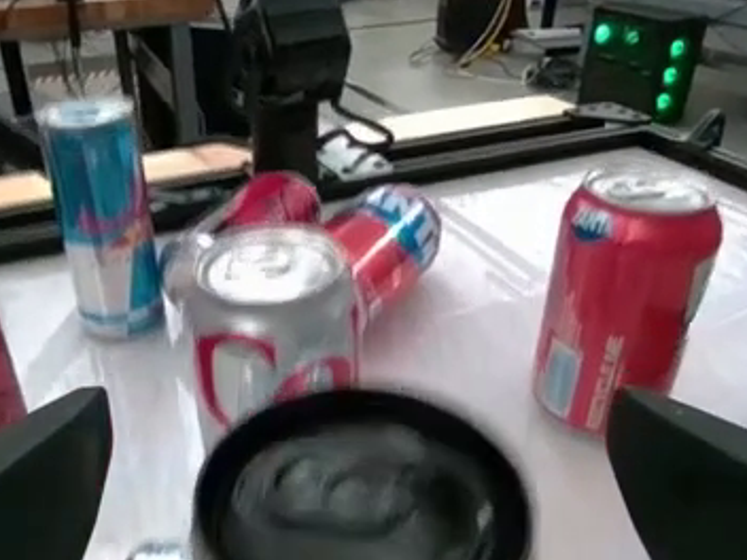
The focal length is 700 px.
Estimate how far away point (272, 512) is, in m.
0.114
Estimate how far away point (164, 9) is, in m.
1.619
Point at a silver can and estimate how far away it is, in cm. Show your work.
Position in the image: (363, 537)
Opposite edges: (192, 540), (533, 540)
Size in the image = 533 - 192 = 341 px
Actual size: about 5.3 cm
Distance = focal length * actual size / size in the image = 700 * 5.3 / 341 = 10.9 cm
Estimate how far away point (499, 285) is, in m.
0.476
